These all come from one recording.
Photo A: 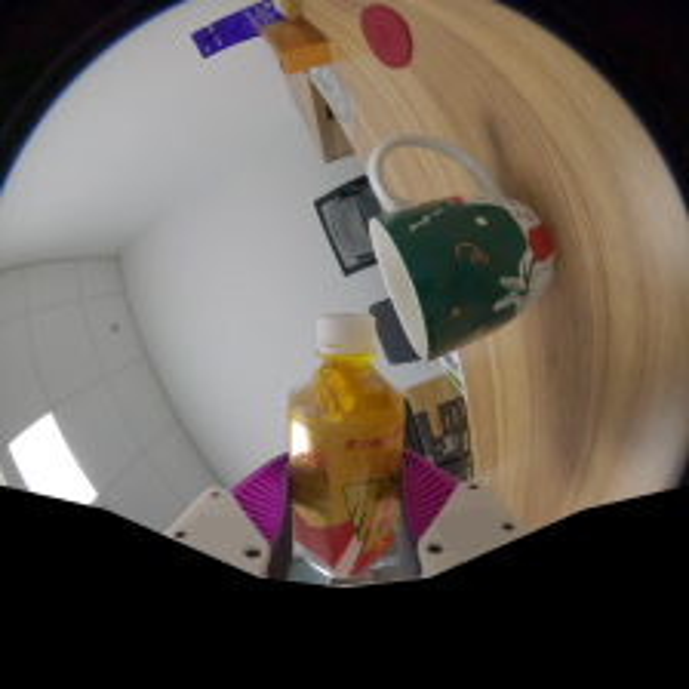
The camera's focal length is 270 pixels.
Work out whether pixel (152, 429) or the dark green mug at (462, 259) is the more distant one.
pixel (152, 429)
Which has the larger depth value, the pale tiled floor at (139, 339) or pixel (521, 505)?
the pale tiled floor at (139, 339)
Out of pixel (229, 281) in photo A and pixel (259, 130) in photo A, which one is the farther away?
pixel (229, 281) in photo A
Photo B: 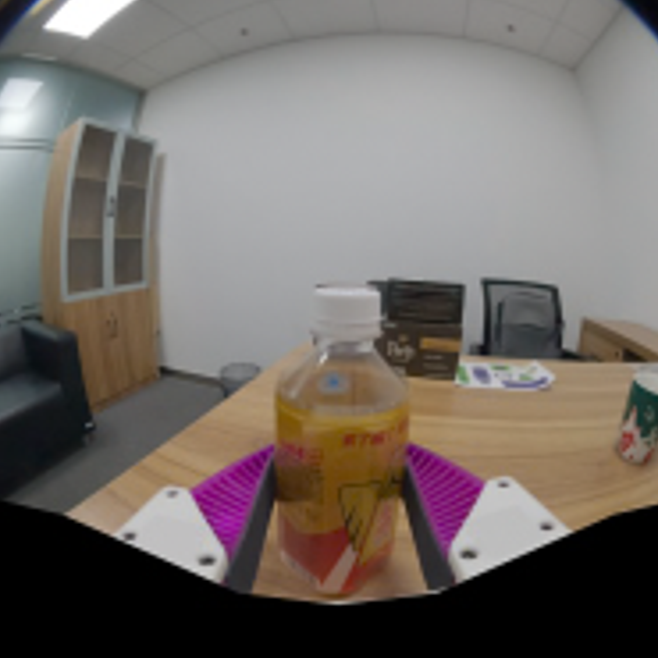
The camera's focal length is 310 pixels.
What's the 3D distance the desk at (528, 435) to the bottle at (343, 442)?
about 0.33m
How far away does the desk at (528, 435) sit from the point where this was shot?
about 0.31m
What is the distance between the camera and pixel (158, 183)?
about 1.86m
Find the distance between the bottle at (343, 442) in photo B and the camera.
about 0.11m
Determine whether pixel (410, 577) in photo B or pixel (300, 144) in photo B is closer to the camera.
pixel (410, 577) in photo B
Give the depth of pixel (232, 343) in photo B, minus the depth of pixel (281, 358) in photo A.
0.32m
